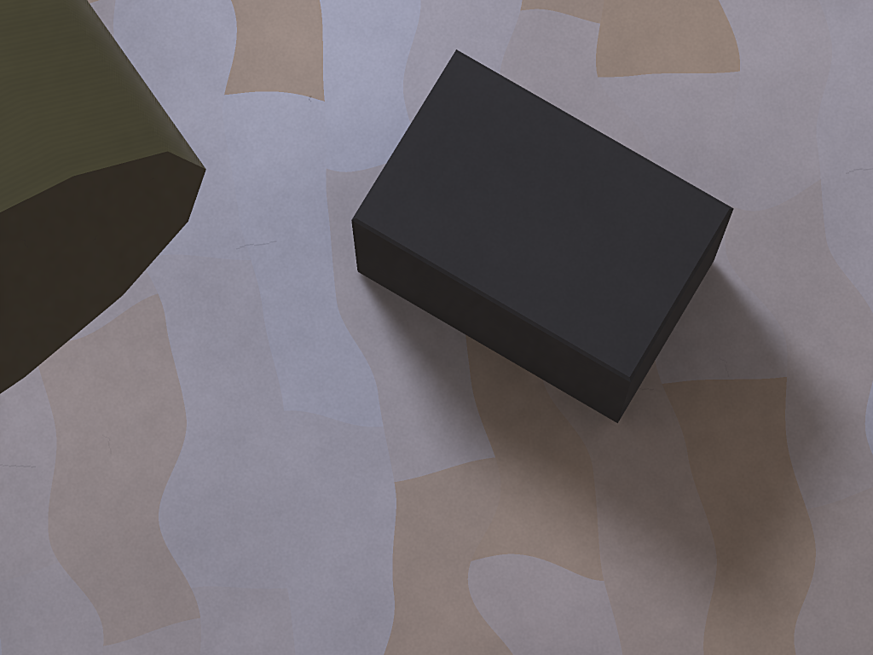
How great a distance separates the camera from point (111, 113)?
0.39m

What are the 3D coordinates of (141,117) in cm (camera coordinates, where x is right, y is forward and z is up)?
(-3.5, 39.3, 2.5)

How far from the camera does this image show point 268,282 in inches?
32.59

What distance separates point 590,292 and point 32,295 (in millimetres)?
365

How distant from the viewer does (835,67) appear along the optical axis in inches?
33.00

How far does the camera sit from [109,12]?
84.1 centimetres

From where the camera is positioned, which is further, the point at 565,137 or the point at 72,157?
the point at 565,137

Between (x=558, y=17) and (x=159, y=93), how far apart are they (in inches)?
4.03

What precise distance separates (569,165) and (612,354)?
4.5 centimetres

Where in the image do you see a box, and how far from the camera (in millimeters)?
[537,235], 770 millimeters

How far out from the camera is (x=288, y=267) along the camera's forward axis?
829 millimetres

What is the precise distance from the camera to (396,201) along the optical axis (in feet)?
2.53

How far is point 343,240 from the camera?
32.67 inches

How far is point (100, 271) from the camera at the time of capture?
0.42 meters

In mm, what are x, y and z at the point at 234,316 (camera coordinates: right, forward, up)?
(-50, 826, 3)

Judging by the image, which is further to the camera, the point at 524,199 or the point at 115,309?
the point at 115,309

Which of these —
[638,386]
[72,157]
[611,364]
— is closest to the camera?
[72,157]

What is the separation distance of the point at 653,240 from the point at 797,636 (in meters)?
0.11
